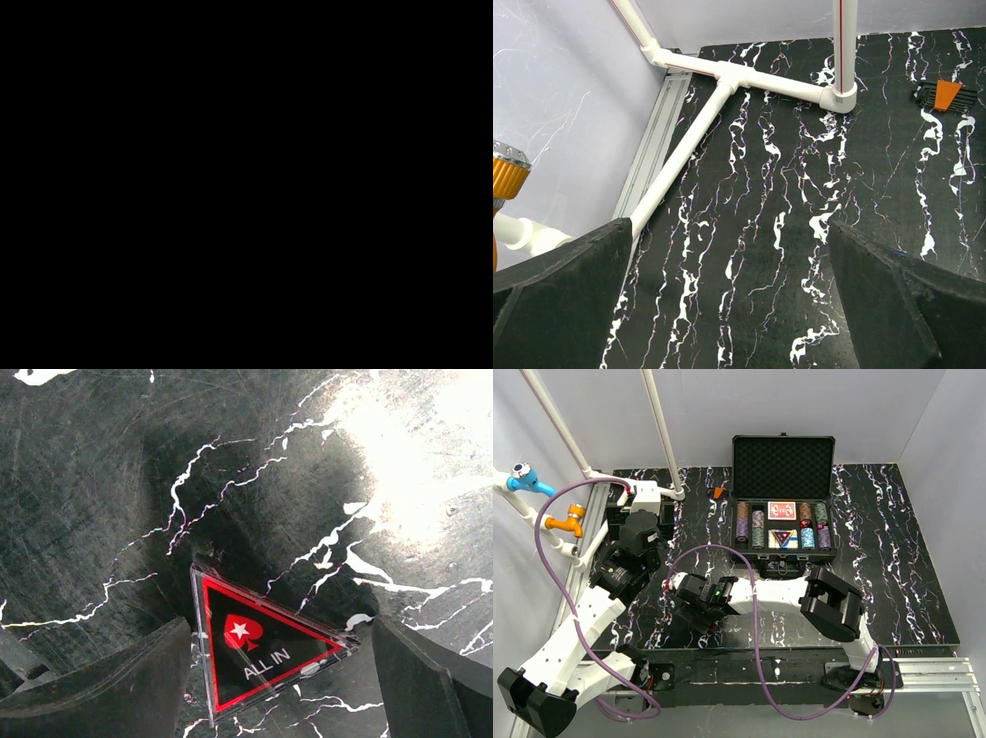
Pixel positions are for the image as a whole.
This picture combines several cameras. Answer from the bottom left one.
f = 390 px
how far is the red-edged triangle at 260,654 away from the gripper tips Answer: 1.5 cm.
